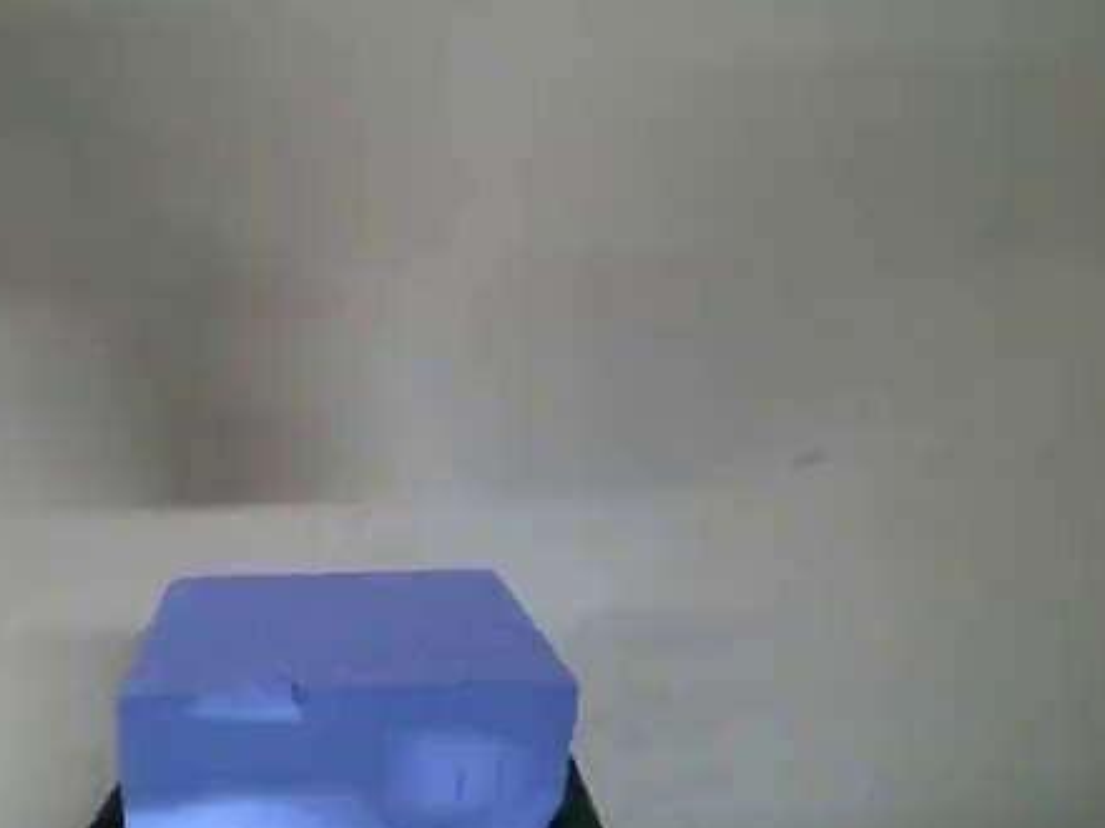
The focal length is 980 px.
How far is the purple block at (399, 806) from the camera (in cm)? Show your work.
True size: about 5.5 cm
Edge pixels: (126, 806), (556, 806)
Size in the image = 556 - 126 = 430 px
Depth = focal length * true size / size in the image = 980 * 5.5 / 430 = 12.5 cm
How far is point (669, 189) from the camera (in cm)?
27.2
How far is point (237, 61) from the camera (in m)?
0.25
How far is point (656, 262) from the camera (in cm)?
27.5
